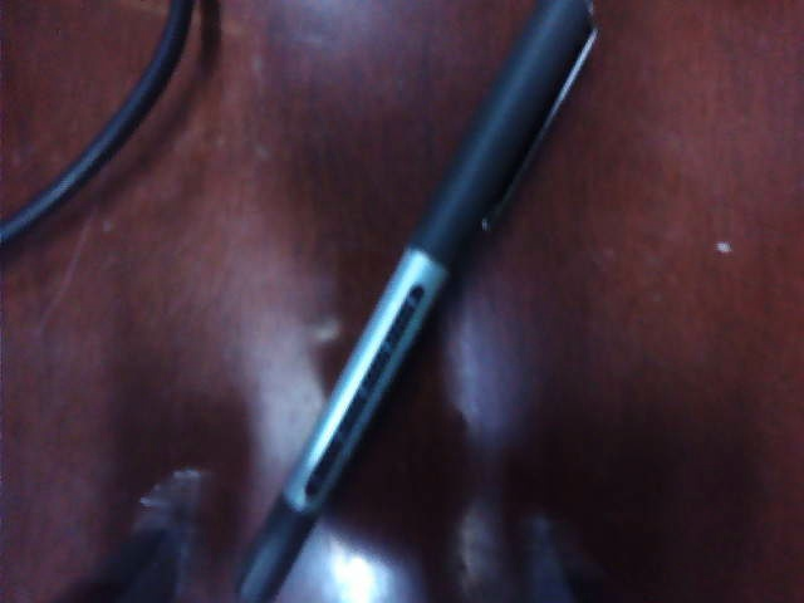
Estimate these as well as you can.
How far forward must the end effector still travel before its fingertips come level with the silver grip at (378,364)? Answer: About 0.9 in.
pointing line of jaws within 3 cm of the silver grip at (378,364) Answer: yes
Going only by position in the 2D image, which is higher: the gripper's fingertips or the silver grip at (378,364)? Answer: The silver grip at (378,364).
